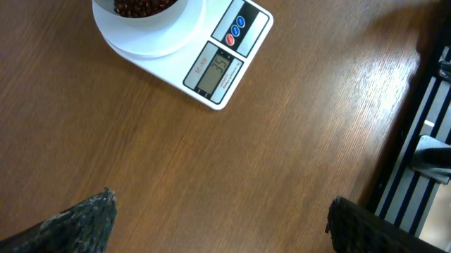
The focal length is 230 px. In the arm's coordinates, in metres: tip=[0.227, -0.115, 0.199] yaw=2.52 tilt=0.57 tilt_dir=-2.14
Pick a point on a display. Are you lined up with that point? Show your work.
Display: pixel (213, 67)
Spot straight below the gripper: (230, 170)
Offset right in the picture ~ -0.022 m
Offset up in the picture ~ 0.134 m
Picture right, in the arm's axes = (cos(yaw), sin(yaw)) = (cos(2.52), sin(2.52)) = (-0.813, 0.582)
Picture up, in the arm's axes = (-sin(yaw), cos(yaw)) = (-0.582, -0.813)
Move = offset right * picture right + offset up * picture up = -0.022 * (-0.813, 0.582) + 0.134 * (-0.582, -0.813) = (-0.060, -0.122) m
New position = tip + move = (0.227, -0.115) + (-0.060, -0.122) = (0.167, -0.237) m
Length of the move = sqrt((-0.060)**2 + (-0.122)**2) = 0.136 m
Lined up (within 0.02 m)? 0.136 >= 0.02, so no
